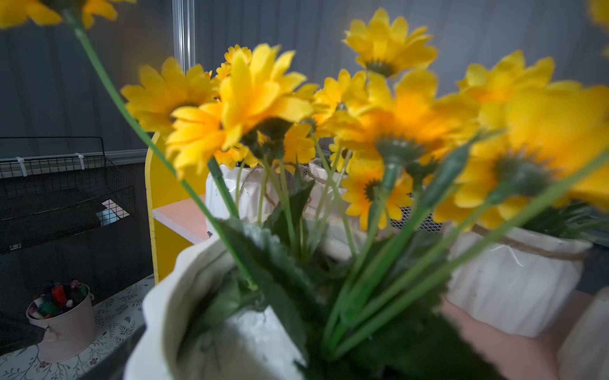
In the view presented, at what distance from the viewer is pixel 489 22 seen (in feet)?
1.071

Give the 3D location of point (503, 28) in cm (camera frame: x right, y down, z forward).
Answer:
(31.5, -22.0, 32.0)

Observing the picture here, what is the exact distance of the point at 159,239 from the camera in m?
0.294

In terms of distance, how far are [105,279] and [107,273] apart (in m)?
0.017

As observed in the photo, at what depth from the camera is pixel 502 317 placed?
16.8cm

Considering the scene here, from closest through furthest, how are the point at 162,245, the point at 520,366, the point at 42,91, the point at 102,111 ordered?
the point at 520,366 < the point at 162,245 < the point at 42,91 < the point at 102,111

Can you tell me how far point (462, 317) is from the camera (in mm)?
186

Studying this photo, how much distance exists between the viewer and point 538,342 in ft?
0.557

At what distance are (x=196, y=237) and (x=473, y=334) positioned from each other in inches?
10.56

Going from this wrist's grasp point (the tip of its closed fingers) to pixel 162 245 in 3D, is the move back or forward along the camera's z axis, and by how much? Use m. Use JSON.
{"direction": "forward", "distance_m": 0.205}

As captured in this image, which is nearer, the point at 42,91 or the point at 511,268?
the point at 511,268

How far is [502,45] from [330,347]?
0.472 metres

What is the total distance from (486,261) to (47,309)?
722 millimetres

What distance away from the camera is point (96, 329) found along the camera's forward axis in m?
0.509

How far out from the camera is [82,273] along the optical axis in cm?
58.0

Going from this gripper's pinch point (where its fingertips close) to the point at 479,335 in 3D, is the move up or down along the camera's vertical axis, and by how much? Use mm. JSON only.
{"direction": "down", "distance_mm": 62}

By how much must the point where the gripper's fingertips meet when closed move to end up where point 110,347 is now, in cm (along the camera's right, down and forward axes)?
(-43.1, 30.1, 40.1)

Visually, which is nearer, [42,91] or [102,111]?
[42,91]

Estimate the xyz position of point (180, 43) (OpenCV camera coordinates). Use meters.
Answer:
(-0.332, -0.385, 0.616)

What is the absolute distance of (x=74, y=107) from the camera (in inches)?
18.57

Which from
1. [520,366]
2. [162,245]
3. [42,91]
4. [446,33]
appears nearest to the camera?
[520,366]

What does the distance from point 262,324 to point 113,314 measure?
0.743m

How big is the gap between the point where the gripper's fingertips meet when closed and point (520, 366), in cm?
18.6

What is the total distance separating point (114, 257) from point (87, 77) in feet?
1.515

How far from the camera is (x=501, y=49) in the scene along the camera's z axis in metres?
0.326

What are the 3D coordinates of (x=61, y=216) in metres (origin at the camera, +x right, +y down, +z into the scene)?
(-0.457, 0.056, 0.417)
